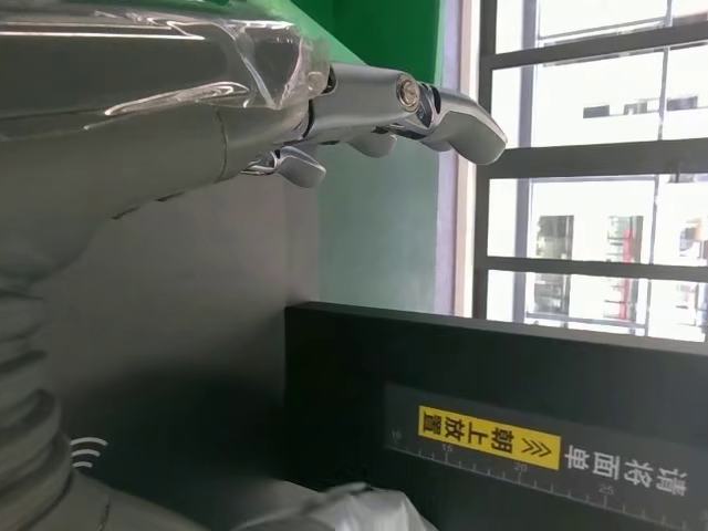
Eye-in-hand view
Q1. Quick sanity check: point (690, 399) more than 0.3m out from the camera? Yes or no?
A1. no

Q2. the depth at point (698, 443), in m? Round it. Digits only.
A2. 0.23

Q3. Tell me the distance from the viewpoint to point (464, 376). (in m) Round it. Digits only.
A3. 0.30

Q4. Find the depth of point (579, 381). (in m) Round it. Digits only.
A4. 0.26

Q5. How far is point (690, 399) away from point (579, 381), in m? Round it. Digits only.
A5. 0.05

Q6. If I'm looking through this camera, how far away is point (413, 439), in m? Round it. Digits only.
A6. 0.32

